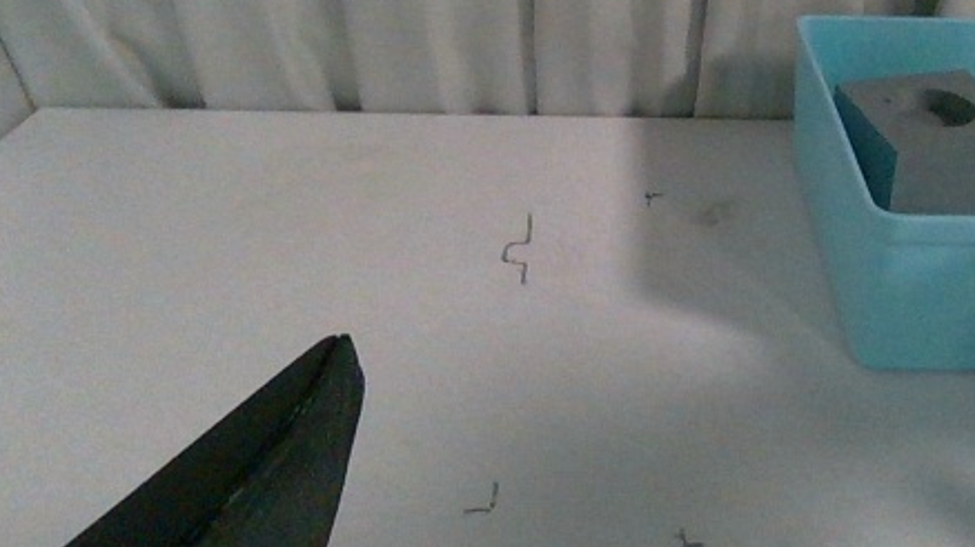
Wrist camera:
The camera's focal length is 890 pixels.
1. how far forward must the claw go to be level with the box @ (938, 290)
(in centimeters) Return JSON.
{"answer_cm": 25.6}
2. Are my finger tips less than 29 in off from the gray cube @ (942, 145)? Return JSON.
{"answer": true}
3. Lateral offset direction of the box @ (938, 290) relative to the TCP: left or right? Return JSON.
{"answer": "right"}
